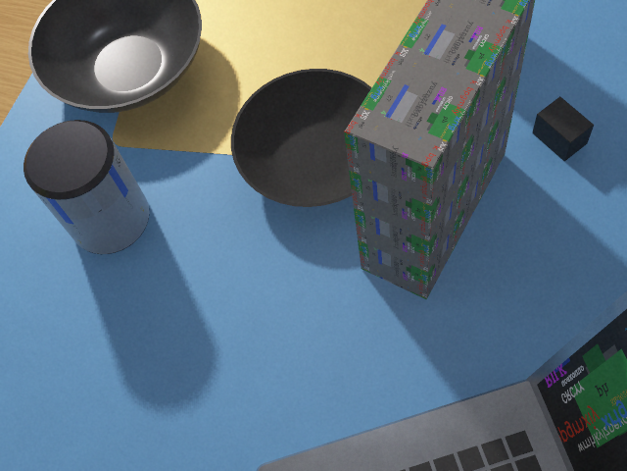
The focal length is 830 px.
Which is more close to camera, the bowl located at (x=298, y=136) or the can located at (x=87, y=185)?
the can

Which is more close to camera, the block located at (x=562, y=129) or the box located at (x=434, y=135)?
the box

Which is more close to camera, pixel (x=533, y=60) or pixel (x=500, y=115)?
pixel (x=500, y=115)

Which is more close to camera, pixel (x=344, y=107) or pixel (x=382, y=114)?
pixel (x=382, y=114)

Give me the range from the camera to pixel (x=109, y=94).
about 0.812 metres

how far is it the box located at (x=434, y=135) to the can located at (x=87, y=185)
about 0.285 metres

